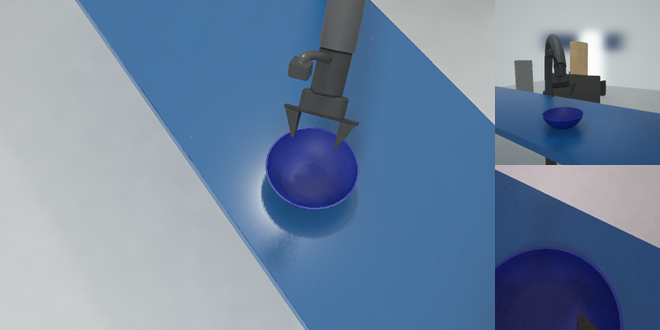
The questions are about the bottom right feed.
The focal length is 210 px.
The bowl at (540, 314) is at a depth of 25.1 centimeters.
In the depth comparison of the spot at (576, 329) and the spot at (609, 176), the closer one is the spot at (576, 329).
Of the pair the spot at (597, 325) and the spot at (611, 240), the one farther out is the spot at (611, 240).
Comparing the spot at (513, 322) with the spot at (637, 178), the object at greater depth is the spot at (637, 178).
